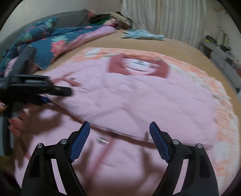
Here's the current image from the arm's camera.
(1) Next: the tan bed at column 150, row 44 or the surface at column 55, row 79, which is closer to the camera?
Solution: the surface at column 55, row 79
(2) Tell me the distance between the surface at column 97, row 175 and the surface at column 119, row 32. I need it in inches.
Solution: ~61.7 inches
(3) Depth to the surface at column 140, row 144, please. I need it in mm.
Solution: ~148 millimeters
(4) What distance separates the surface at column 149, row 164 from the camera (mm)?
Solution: ~120 millimeters
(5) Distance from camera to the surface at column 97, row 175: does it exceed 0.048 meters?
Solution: yes
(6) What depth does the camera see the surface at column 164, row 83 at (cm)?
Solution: ~20.4 centimeters
